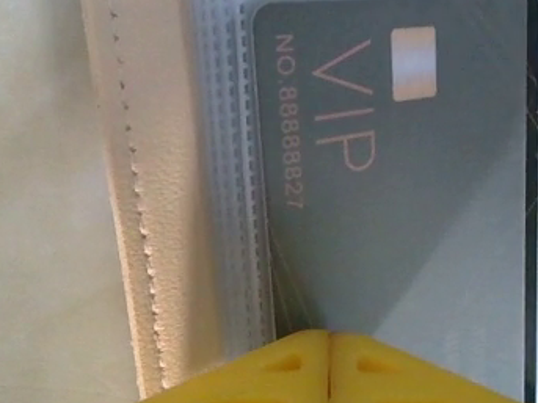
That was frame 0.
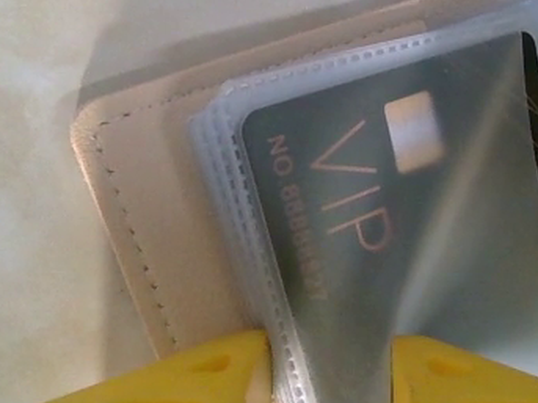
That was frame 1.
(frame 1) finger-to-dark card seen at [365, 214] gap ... 1 inch
